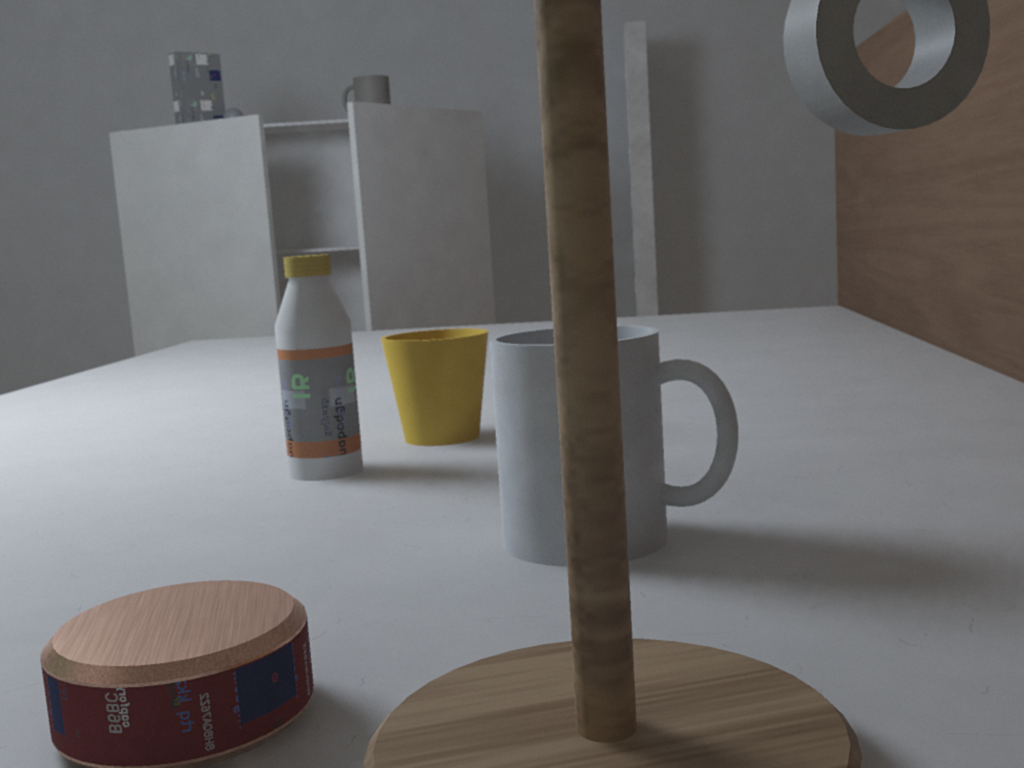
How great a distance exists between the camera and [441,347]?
76.8 centimetres

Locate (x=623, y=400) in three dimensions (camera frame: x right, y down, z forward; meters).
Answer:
(0.051, 0.007, 0.487)

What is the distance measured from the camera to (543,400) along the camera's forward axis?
48.7 cm

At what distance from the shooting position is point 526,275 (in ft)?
10.298

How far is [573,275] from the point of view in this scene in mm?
280

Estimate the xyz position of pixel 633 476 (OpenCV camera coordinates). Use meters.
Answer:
(0.056, 0.043, 0.495)

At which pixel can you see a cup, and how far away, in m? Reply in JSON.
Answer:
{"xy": [438, 383], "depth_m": 0.775}

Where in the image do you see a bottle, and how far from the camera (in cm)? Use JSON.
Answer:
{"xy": [317, 375], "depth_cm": 69.2}

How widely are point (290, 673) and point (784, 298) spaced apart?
2998mm

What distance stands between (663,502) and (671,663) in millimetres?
169

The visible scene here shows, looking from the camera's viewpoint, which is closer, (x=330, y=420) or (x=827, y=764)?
(x=827, y=764)

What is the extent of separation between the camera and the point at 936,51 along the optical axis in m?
0.313

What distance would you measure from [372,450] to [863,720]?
50.7 cm

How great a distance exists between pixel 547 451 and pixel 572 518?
198 mm

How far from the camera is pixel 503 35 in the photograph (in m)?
3.038

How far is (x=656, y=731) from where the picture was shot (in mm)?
303

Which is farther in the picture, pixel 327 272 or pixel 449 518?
pixel 327 272

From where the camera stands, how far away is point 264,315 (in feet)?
6.921

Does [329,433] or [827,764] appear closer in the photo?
[827,764]
